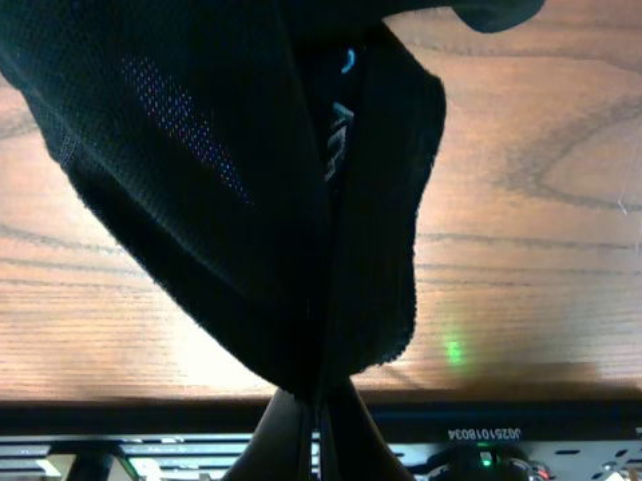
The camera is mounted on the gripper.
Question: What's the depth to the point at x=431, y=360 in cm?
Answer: 25.3

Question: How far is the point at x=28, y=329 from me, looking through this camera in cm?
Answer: 22.6

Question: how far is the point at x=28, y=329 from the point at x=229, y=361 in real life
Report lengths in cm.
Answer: 10.8

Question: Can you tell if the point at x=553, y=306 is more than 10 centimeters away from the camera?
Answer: Yes

